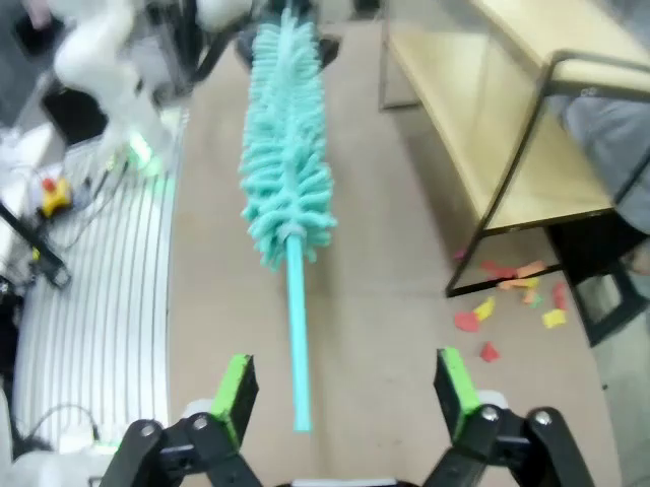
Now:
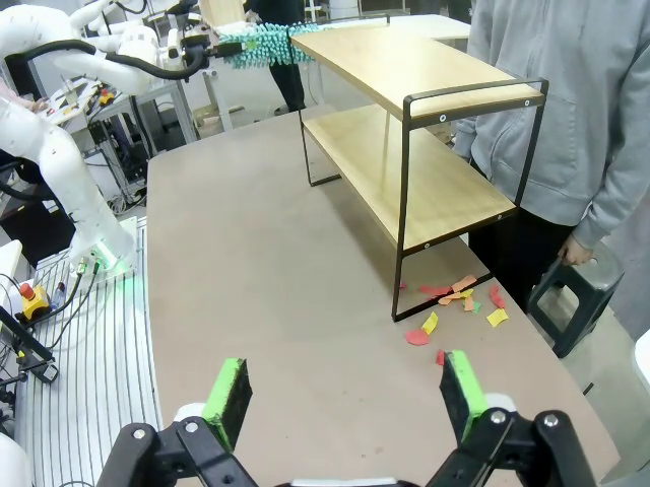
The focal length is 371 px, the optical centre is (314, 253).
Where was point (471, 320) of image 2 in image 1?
[527, 314]
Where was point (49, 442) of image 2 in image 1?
[52, 352]
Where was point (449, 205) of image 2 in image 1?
[545, 185]
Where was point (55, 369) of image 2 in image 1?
[67, 275]
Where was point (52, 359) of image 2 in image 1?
[64, 265]
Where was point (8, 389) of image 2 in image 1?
[18, 292]
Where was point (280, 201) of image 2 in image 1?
[340, 122]
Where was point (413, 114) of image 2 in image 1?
[558, 76]
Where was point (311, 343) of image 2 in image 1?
[348, 301]
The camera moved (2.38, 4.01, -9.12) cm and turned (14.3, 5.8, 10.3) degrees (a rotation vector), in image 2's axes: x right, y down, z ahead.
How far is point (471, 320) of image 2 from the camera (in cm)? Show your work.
In image 1: (527, 314)
Lens distortion: too large to triangulate
Depth ~ 51.5 cm
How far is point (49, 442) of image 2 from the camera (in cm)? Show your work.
In image 1: (52, 352)
Lens distortion: too large to triangulate
Depth ~ 59.4 cm
